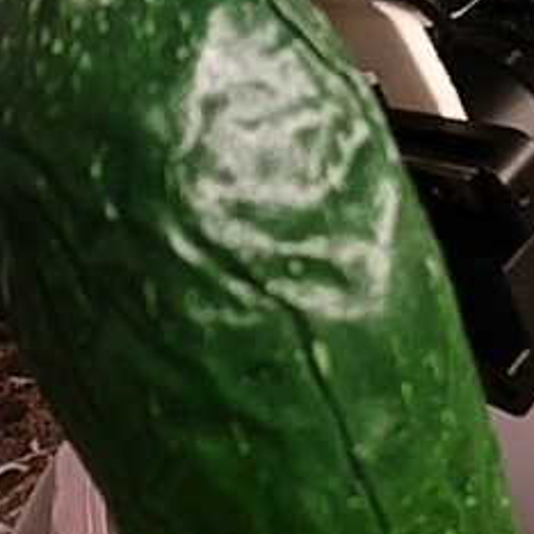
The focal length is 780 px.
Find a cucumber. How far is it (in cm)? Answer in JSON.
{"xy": [224, 293], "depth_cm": 5.2}
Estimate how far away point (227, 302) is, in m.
0.05
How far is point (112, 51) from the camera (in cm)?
5.0
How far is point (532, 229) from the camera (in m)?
0.16
